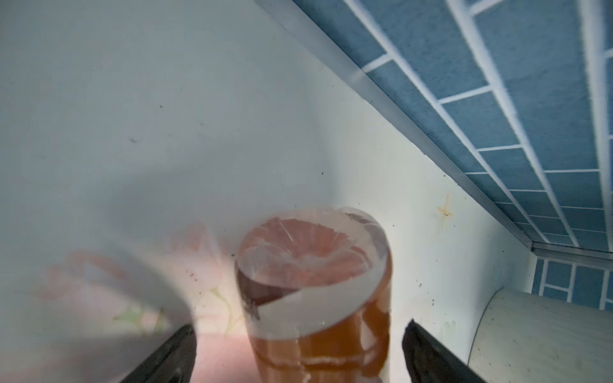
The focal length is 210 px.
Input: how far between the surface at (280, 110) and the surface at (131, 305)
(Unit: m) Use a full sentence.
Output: The straight-line distance between the surface at (280, 110) and the surface at (131, 305) is 0.107m.
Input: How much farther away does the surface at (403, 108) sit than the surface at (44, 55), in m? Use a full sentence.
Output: Along the viewing axis, the surface at (403, 108) lies beyond the surface at (44, 55) by 0.129m.
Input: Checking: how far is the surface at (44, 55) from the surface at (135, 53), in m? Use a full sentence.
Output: The distance of the surface at (44, 55) from the surface at (135, 53) is about 0.025m.
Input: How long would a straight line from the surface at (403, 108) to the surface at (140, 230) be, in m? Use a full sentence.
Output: Between the surface at (403, 108) and the surface at (140, 230), the distance is 0.219m.
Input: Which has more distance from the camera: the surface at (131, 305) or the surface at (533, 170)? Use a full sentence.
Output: Of the surface at (533, 170) and the surface at (131, 305), the one farther from the camera is the surface at (533, 170).
